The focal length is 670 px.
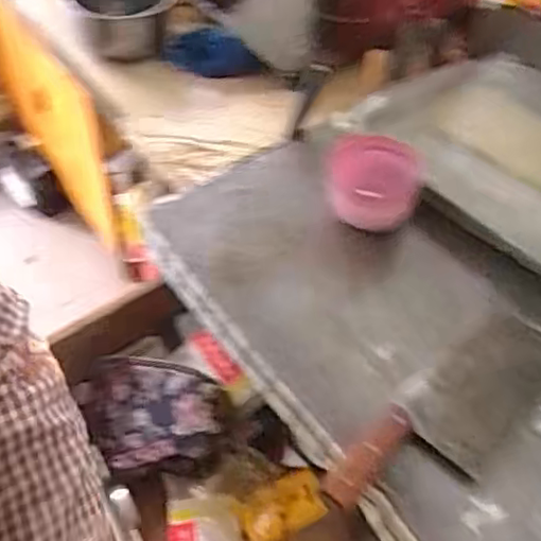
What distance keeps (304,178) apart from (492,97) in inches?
11.95

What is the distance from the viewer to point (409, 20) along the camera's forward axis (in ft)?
3.451

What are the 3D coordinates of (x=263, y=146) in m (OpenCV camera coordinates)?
(-0.010, -0.173, 0.917)

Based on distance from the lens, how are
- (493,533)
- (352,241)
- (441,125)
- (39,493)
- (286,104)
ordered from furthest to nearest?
(286,104)
(441,125)
(352,241)
(493,533)
(39,493)

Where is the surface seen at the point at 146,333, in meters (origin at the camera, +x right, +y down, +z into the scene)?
(-0.164, 0.082, 0.899)

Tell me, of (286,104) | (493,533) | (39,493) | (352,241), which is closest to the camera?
(39,493)

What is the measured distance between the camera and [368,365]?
690 mm

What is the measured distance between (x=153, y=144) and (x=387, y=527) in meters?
0.587

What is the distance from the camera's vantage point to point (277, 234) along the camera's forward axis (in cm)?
81.7

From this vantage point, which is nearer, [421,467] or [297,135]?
[421,467]

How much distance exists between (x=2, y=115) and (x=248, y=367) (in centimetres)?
154.4

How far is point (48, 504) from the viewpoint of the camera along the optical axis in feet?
1.093

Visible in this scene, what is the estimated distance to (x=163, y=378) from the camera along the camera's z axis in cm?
80.1

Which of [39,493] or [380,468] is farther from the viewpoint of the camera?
[380,468]

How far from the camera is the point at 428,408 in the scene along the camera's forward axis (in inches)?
25.51

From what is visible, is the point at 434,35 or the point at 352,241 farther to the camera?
the point at 434,35

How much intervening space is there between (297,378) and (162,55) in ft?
2.071

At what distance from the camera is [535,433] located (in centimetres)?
65.0

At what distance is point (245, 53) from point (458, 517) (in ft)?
2.454

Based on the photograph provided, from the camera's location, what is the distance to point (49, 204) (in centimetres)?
193.2

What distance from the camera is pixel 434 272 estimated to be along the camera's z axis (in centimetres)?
77.4

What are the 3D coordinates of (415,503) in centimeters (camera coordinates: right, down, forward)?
(12.7, 20.2, 60.8)

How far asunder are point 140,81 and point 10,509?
0.850 m
